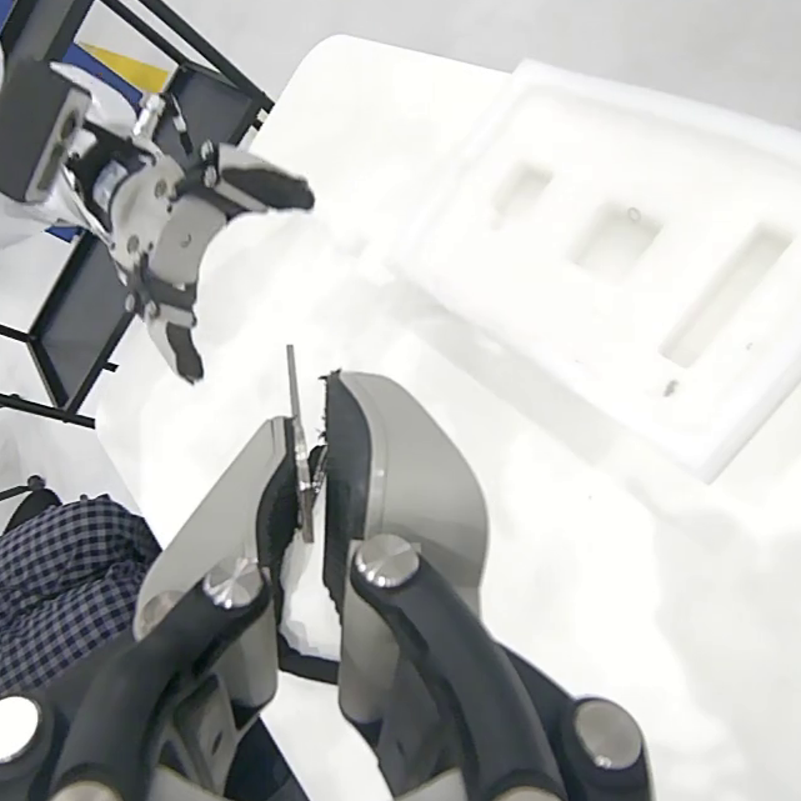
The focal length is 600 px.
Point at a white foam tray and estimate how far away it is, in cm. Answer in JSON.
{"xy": [677, 256], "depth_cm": 38.3}
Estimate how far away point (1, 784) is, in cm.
6.6
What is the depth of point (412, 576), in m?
0.087
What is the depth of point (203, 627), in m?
0.082
